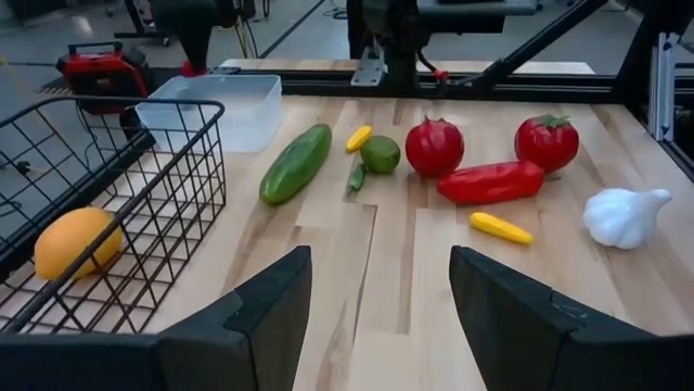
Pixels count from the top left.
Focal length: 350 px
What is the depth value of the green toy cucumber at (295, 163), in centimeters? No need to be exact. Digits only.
42

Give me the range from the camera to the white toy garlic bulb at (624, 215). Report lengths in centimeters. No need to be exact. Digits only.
32

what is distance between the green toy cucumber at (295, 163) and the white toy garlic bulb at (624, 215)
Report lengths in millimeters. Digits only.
341

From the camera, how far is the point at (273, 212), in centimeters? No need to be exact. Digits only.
41

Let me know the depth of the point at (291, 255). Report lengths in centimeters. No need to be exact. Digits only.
10

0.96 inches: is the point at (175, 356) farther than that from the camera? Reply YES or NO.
YES.

